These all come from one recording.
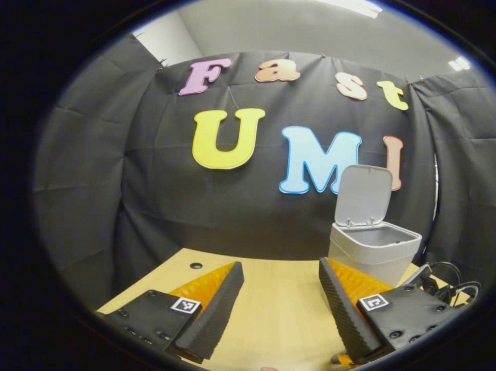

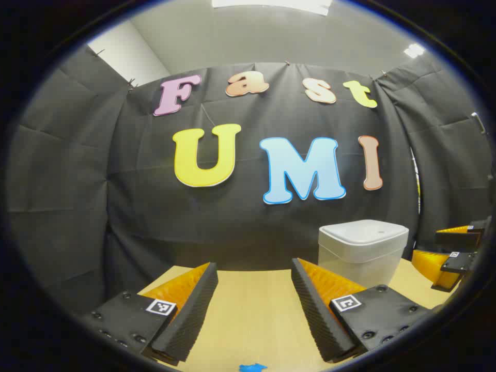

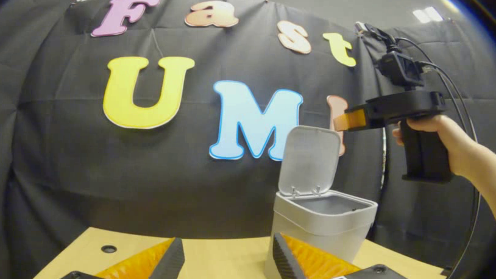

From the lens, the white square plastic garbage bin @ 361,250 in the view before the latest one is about 0.294m away.
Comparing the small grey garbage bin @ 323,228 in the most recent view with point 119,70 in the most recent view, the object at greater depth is point 119,70 in the most recent view.
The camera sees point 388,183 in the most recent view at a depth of 0.937m.
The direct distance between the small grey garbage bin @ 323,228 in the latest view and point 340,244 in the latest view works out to 0.094m.
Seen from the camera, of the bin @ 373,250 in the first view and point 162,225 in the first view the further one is point 162,225 in the first view.
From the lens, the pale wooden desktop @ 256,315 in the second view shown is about 0.382m away.
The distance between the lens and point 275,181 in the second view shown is 0.776m.
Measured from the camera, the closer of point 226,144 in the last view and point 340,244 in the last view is point 340,244 in the last view.
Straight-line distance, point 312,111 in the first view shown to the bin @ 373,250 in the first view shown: 0.767m.
